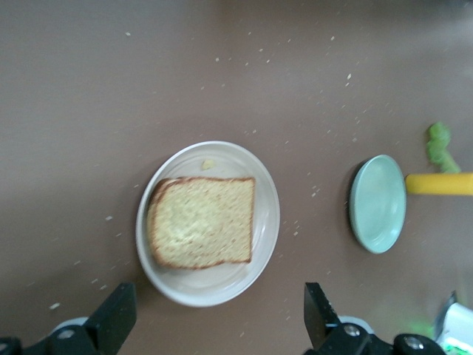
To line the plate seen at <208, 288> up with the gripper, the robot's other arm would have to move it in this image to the right.
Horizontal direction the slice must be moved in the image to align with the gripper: right.
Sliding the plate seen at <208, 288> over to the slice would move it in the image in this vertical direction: up.
